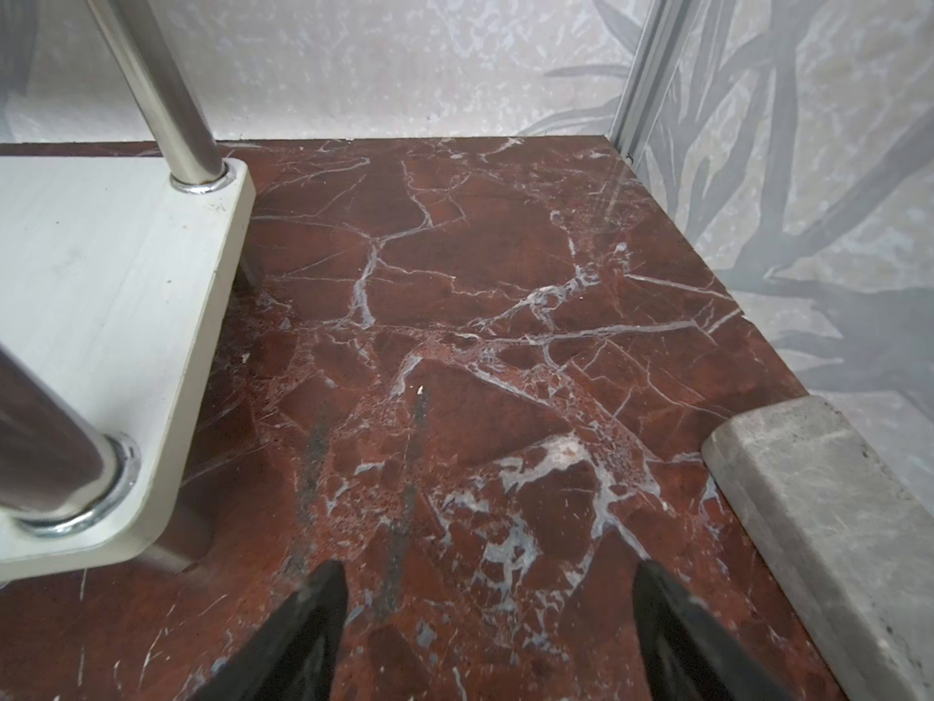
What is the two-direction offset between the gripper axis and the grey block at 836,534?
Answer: Move the gripper 0.151 meters to the right and 0.052 meters down.
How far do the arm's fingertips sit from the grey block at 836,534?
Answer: Estimated at 0.169 meters.
